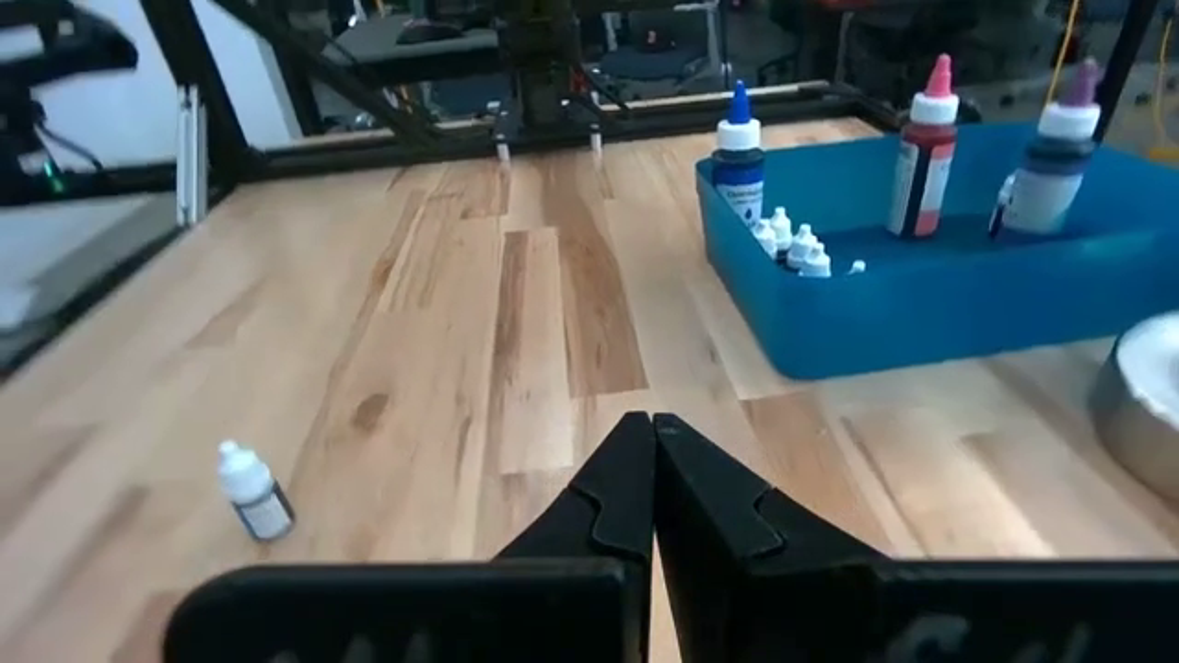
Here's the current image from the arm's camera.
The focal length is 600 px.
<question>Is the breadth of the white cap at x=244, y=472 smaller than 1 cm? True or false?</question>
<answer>False.</answer>
